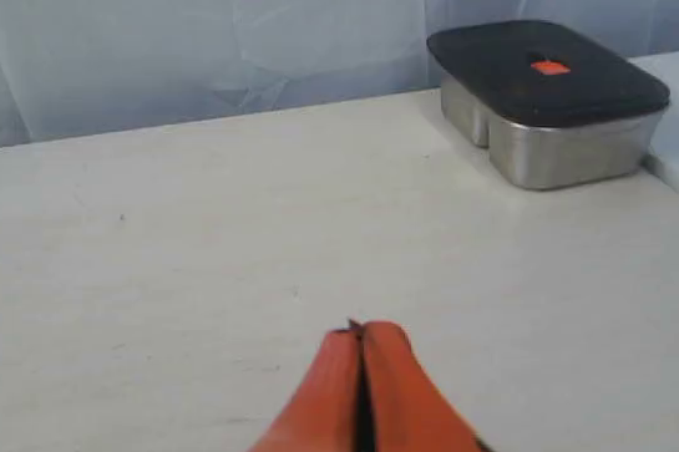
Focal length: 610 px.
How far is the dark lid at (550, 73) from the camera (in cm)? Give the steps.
True size ≈ 17.0 cm
Edges: (449, 73), (645, 73)
Size in pixels = 645 − 449 = 196 px
Distance from the camera = focal length × true size / size in pixels = 610 × 17.0 / 196 = 52.9 cm
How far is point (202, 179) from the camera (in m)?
0.56
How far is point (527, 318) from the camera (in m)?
0.38
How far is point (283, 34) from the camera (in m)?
0.69
